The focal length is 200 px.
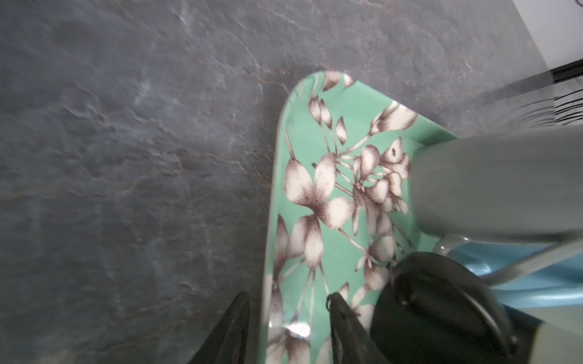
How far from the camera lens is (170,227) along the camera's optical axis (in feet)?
0.297

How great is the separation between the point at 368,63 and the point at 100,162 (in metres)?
0.177

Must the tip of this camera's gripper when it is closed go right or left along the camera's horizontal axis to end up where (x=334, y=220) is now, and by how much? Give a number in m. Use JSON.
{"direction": "right", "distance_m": 0.030}

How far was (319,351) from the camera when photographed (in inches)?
4.90

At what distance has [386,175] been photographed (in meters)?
0.165

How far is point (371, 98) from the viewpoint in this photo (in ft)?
0.450

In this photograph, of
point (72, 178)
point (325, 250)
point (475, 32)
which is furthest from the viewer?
point (475, 32)

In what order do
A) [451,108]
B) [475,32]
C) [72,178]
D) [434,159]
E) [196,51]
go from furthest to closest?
[475,32] > [451,108] > [434,159] > [196,51] > [72,178]

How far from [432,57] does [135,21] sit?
25.9 cm

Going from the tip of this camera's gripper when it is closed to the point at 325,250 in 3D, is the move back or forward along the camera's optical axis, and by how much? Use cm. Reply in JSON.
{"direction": "forward", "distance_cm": 3.7}

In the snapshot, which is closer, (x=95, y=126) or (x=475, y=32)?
(x=95, y=126)

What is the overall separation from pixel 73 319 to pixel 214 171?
0.072 metres

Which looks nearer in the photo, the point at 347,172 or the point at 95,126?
the point at 95,126

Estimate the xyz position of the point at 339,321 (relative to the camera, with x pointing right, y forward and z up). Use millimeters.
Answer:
(18, 75, -47)

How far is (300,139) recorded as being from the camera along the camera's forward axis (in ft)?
0.408

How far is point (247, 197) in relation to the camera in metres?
0.109

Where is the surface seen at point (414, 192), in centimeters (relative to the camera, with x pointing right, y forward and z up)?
(11.0, 17.8, -0.6)

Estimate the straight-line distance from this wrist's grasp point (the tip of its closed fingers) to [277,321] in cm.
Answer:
2.7

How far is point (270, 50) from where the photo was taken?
11.6 centimetres

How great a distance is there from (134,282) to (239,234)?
46 mm

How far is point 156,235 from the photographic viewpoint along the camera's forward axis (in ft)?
0.287

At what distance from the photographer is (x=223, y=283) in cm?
10.0

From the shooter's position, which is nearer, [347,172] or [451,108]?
[347,172]

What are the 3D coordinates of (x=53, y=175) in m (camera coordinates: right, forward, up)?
(-0.085, 0.073, 0.003)

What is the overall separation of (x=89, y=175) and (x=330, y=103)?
12.8 centimetres

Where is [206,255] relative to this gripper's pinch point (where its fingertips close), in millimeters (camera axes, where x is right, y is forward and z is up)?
(-39, 3, 20)
